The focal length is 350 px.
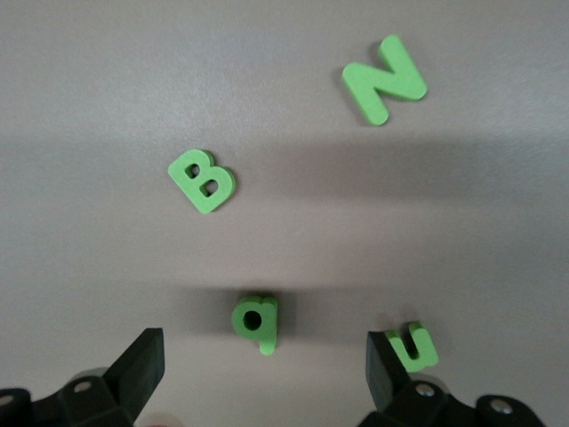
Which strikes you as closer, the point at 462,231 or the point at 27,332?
the point at 462,231

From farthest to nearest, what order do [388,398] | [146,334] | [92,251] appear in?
[92,251] > [146,334] > [388,398]

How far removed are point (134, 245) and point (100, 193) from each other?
3.4 centimetres

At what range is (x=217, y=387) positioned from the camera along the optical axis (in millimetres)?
208

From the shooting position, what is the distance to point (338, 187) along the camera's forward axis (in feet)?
0.585

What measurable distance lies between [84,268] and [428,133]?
7.94 inches

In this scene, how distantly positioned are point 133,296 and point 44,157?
3.53 inches

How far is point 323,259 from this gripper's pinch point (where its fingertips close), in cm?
5.4

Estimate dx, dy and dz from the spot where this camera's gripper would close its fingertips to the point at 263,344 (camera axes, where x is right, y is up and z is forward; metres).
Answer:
(-0.003, -0.010, 0.030)

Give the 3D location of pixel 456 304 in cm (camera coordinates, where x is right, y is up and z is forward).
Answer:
(9.3, -4.8, 18.7)

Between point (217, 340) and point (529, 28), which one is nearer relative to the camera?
point (529, 28)

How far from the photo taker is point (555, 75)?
0.526ft

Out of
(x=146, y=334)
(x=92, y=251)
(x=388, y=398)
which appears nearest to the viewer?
(x=388, y=398)

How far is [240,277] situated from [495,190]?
0.462ft

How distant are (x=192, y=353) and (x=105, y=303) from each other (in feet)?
0.193

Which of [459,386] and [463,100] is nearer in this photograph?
[463,100]

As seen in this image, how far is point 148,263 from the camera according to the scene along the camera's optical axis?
0.194m

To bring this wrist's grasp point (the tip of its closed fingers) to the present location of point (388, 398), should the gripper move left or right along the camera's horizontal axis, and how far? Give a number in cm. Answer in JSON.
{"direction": "right", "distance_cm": 4.5}

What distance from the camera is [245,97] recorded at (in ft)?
0.564

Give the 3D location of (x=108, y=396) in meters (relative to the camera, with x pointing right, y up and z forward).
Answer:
(-0.052, -0.052, 0.099)

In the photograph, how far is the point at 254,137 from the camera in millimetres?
176

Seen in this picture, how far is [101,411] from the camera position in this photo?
8.8 centimetres

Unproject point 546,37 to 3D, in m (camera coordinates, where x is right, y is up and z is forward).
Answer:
(0.119, 0.082, 0.157)

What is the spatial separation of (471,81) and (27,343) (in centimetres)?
28.9

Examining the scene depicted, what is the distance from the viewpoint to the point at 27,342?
209 millimetres

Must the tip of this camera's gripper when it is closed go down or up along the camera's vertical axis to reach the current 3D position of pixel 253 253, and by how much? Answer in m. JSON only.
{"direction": "up", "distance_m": 0.042}

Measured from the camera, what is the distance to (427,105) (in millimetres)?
167
